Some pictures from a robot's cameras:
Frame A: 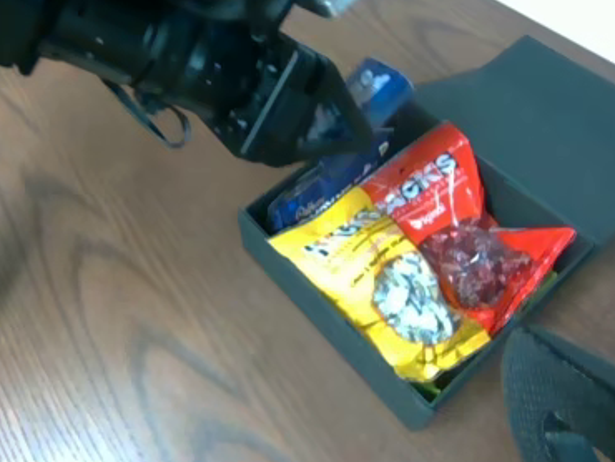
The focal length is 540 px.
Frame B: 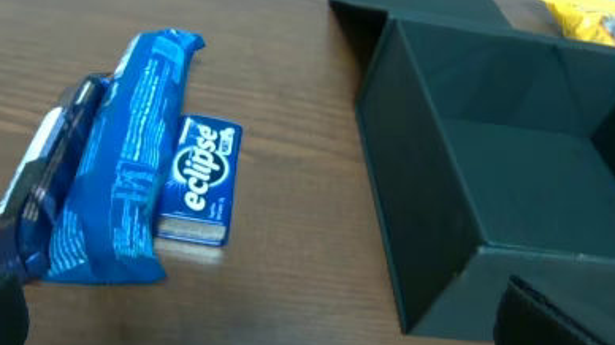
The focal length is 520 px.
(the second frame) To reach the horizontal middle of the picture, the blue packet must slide right.
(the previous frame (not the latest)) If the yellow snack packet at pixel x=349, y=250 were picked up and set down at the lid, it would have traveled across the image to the right.
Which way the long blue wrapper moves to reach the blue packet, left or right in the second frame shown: right.
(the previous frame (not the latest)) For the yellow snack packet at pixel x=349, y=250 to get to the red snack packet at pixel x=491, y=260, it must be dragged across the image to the right.
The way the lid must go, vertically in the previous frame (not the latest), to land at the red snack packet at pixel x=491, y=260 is down.
